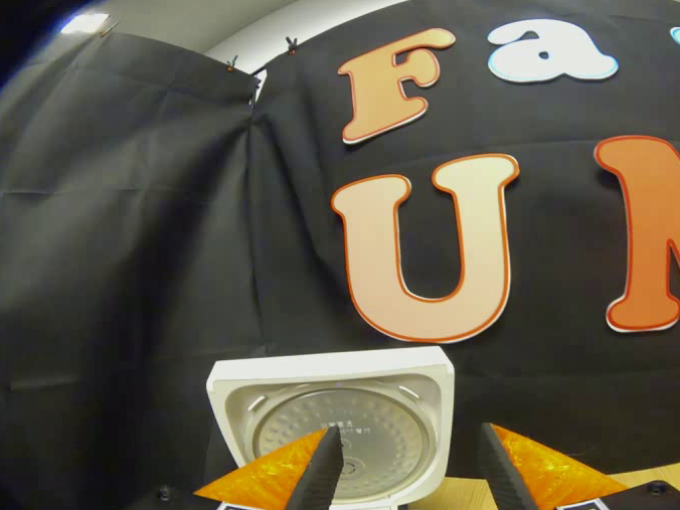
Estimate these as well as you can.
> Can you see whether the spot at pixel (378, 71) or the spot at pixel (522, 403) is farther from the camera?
The spot at pixel (378, 71)
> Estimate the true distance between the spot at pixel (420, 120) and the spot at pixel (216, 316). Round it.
~63 centimetres
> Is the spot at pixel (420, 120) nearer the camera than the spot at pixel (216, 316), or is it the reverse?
The spot at pixel (420, 120)
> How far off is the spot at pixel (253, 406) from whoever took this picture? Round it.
~28 centimetres
